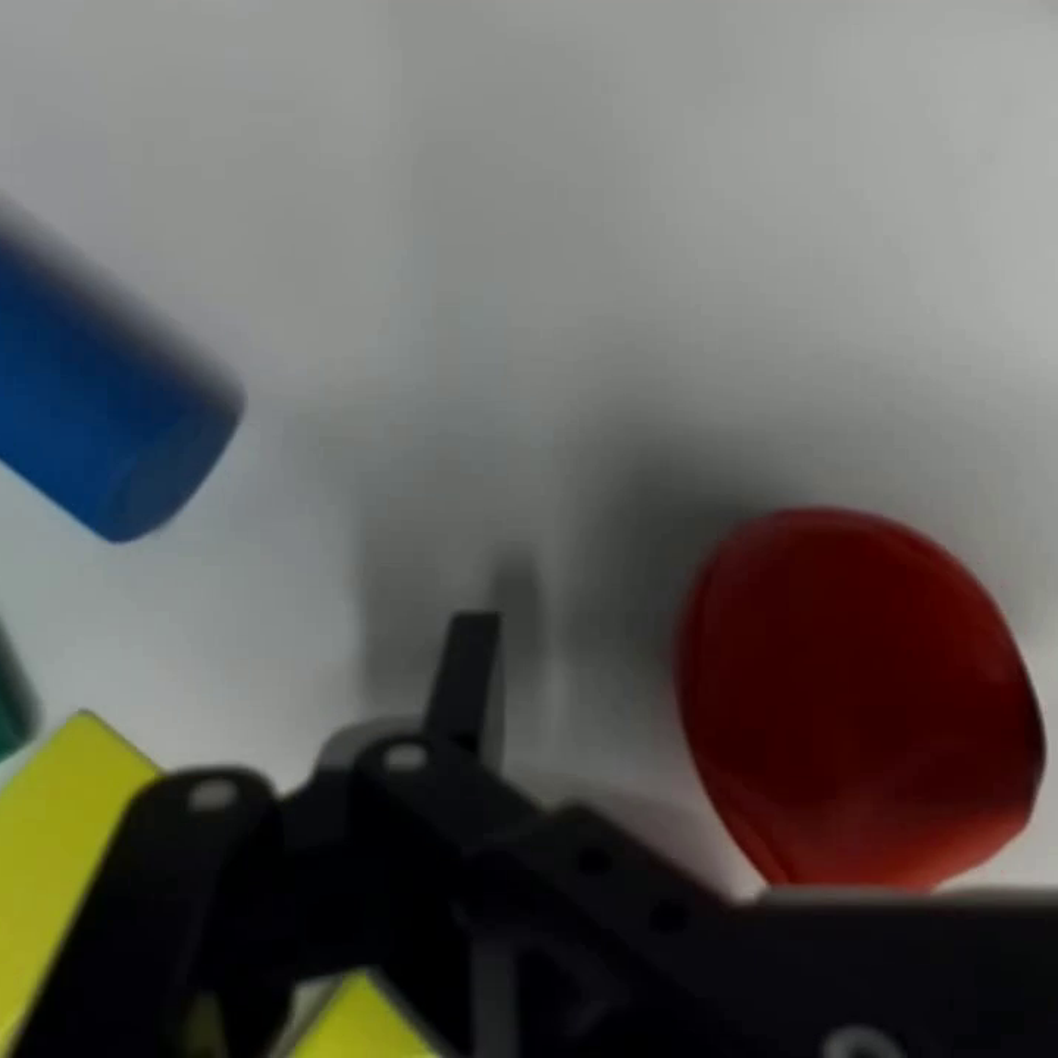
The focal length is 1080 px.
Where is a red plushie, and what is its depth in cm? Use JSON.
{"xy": [857, 706], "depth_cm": 15.5}
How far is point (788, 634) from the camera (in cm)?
16.0
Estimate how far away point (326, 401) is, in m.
0.195
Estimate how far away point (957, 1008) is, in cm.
8.4
